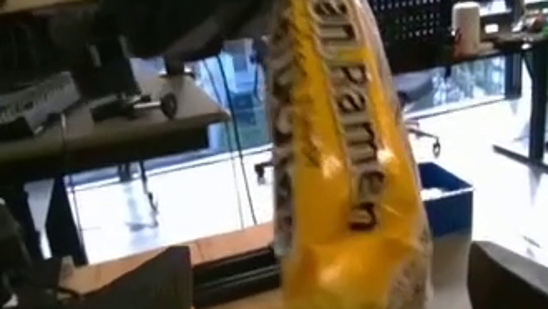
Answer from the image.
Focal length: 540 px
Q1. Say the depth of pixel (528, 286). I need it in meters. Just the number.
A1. 0.082

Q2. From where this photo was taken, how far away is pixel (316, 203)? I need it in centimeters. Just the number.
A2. 10.7

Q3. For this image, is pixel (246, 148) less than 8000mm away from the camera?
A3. yes

